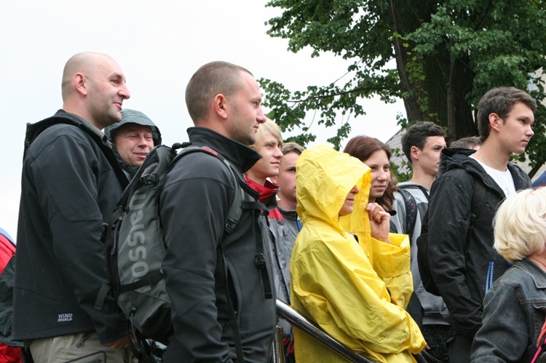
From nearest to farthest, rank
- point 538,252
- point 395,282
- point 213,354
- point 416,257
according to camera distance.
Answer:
point 213,354 < point 538,252 < point 395,282 < point 416,257

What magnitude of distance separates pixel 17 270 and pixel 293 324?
1.47 m

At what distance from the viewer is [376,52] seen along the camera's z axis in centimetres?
1759

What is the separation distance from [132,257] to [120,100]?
4.56 feet

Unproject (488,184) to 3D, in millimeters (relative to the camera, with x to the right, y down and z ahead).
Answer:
(1444, 19, 5246)

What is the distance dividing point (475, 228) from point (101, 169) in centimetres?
259

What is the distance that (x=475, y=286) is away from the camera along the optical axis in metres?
5.09

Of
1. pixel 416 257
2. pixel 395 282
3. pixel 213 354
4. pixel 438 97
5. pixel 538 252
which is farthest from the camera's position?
pixel 438 97

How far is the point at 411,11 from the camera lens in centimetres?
1622

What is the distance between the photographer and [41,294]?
358 centimetres

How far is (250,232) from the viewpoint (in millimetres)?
3268

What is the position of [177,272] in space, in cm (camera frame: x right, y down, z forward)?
(-36, 35, 298)

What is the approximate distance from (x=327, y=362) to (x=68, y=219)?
1.76 meters

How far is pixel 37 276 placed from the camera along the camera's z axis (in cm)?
362

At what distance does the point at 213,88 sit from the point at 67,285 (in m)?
1.12

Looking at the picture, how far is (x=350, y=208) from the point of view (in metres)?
4.83

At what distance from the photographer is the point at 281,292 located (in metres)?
4.99

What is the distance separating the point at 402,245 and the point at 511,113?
1.37m

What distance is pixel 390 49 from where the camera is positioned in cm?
1747

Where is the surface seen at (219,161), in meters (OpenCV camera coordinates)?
(-0.22, -0.08, 3.22)

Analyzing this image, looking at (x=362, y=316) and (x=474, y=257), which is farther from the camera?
(x=474, y=257)

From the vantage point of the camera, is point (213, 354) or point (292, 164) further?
point (292, 164)

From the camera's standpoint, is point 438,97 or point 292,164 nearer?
point 292,164
